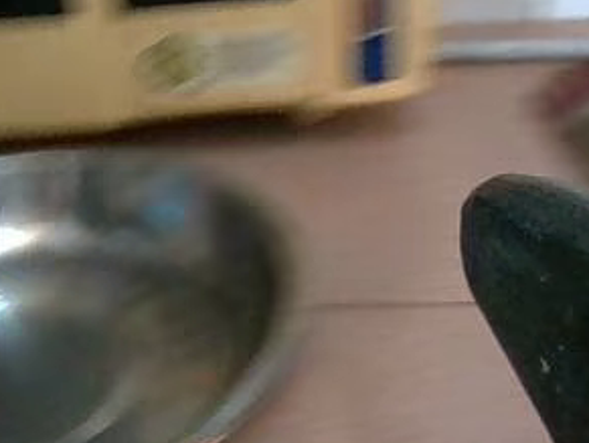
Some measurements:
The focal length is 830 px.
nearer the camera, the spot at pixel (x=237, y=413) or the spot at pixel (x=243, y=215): spot at pixel (x=237, y=413)
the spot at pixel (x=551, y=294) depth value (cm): 8.6
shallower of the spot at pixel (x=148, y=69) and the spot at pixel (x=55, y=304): spot at pixel (x=55, y=304)
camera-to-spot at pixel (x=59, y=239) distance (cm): 25.7
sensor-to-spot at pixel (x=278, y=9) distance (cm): 30.0
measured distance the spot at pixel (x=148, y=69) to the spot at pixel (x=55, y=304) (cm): 10.6
